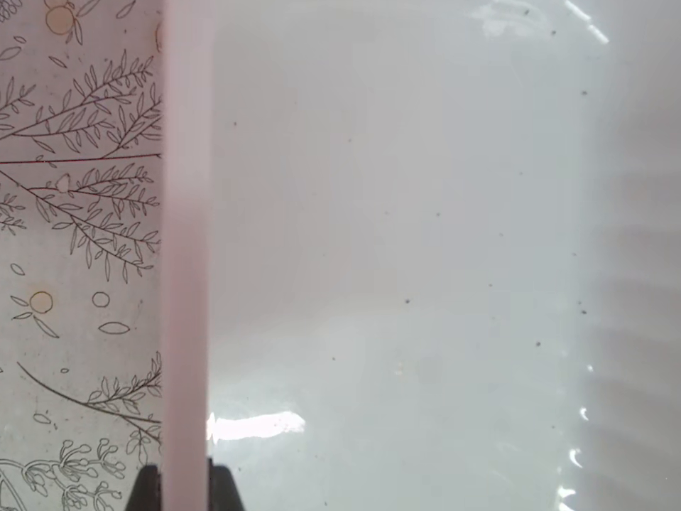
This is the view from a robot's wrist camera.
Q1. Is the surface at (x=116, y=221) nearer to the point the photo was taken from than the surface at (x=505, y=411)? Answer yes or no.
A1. yes

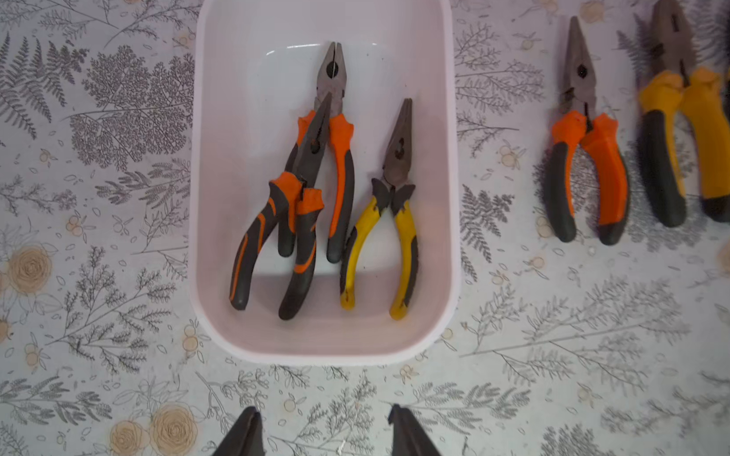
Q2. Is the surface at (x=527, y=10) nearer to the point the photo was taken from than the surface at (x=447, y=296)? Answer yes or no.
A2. no

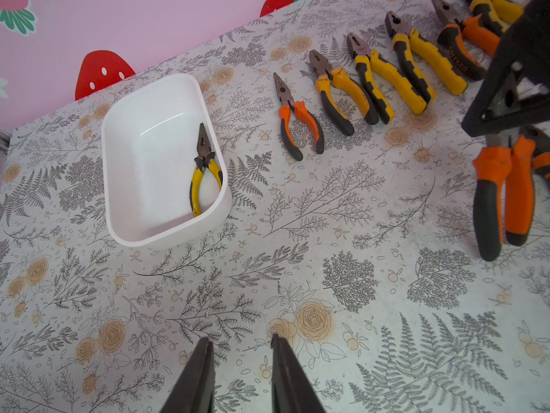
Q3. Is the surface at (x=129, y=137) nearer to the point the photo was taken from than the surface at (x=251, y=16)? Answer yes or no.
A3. yes

